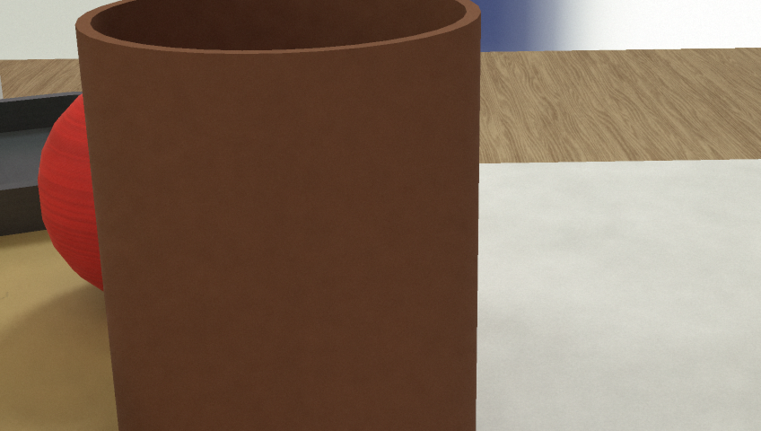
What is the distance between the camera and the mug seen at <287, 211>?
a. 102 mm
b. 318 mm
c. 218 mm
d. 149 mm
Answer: c.
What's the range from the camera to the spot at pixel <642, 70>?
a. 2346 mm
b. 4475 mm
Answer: b.
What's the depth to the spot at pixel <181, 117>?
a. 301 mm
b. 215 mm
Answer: b.
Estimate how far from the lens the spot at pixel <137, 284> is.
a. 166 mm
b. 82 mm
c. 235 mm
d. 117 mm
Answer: c.
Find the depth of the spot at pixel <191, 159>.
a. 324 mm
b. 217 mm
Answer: b.
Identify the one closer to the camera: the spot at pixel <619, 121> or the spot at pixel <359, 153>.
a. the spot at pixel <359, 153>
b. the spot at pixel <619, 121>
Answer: a.
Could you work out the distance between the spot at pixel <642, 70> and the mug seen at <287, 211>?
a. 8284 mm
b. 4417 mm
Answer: b.
